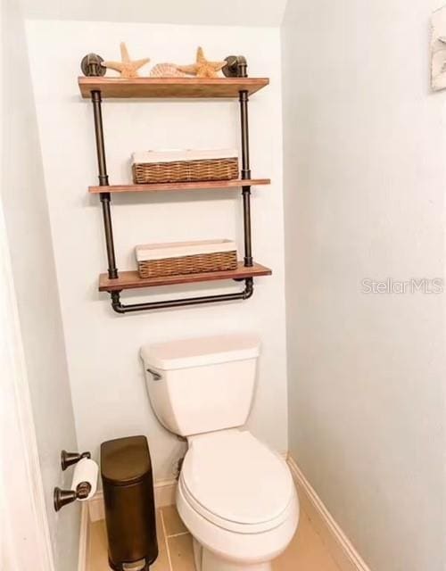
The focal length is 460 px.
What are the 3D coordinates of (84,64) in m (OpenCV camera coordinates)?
(-0.48, -0.76, 1.60)

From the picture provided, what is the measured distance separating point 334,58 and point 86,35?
0.89m

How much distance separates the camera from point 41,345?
1.21 metres

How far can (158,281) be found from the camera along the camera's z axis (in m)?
1.69

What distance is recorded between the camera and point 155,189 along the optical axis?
5.33 ft

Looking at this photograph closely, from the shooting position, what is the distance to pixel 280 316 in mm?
2066

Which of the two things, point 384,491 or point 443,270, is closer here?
point 443,270

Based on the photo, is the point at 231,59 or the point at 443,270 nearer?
the point at 443,270

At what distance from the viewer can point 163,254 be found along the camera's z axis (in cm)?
170

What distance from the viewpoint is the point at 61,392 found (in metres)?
1.57

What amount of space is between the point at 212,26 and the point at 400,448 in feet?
5.30

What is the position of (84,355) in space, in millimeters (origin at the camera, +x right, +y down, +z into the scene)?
(-558, 282, 1863)

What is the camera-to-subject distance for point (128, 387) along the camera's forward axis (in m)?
1.93

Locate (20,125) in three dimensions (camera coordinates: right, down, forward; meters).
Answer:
(-0.53, -0.42, 1.22)

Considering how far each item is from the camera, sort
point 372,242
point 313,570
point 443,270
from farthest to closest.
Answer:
point 313,570
point 372,242
point 443,270

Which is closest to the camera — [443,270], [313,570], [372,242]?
[443,270]

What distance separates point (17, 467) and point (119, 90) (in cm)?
133

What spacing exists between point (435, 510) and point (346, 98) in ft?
3.87

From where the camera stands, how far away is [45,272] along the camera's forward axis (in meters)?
1.47

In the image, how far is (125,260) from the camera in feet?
6.06

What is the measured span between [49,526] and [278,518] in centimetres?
68

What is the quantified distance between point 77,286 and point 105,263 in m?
0.14
